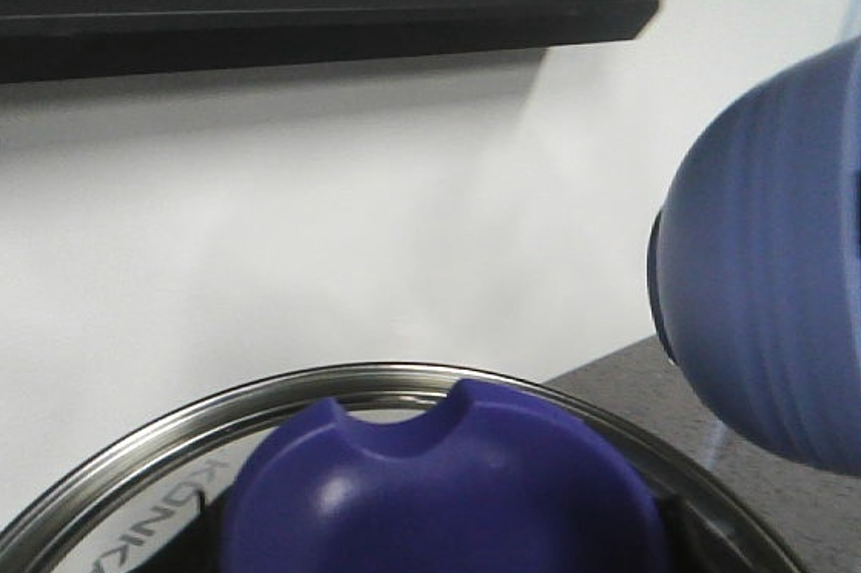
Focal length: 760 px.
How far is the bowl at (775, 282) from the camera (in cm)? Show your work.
True size: about 12.6 cm
Opposite edges: (767, 80), (809, 463)
Apparent size = sqrt((809 - 767)^2 + (463 - 80)^2) = 385 px
Distance from the camera = focal length * true size / apparent size = 760 * 12.6 / 385 = 24.9 cm
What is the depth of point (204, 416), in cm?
18.3
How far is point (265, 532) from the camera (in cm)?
10.5
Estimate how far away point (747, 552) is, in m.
0.174
